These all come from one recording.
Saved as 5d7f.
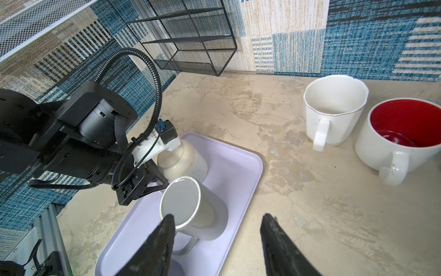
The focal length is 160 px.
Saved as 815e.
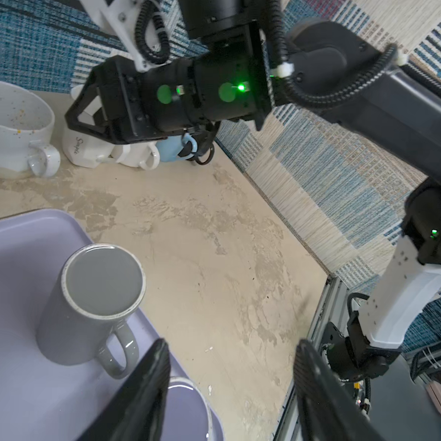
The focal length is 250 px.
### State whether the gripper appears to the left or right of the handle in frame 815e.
Right.

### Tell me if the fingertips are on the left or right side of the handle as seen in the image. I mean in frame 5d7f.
Left.

